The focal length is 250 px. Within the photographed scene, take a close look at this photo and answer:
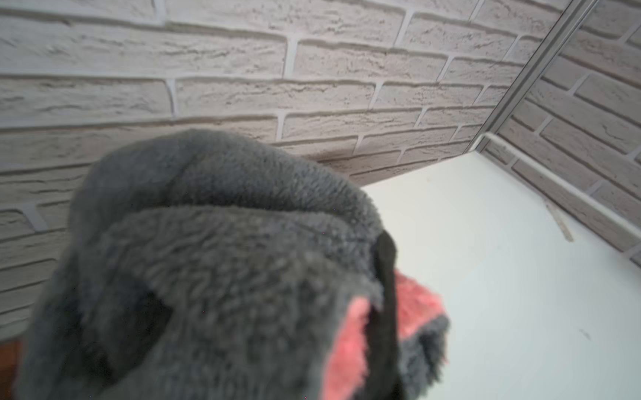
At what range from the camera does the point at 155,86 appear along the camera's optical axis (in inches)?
10.52

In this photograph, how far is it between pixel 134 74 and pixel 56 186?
0.525ft

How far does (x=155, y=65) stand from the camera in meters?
0.26

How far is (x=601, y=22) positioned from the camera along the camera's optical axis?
0.49 metres

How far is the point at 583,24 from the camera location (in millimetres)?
506

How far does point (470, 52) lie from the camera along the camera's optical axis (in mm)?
463

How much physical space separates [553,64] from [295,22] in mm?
608

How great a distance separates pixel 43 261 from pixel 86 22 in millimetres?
310

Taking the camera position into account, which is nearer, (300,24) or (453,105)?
(300,24)

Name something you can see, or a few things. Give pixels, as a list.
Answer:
- bookshelf [503,281]

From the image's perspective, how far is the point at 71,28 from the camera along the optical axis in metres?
0.21

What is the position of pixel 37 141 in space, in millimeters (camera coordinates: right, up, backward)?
(-288, 56, -247)

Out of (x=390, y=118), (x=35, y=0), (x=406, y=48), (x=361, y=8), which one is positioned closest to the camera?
(x=35, y=0)

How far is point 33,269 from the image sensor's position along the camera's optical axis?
0.33 meters

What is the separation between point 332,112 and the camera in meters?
0.41

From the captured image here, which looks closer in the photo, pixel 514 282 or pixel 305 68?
pixel 514 282

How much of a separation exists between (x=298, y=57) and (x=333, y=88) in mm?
76

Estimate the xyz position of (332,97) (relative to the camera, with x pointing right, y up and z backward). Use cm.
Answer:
(1.9, 15.0, -39.0)
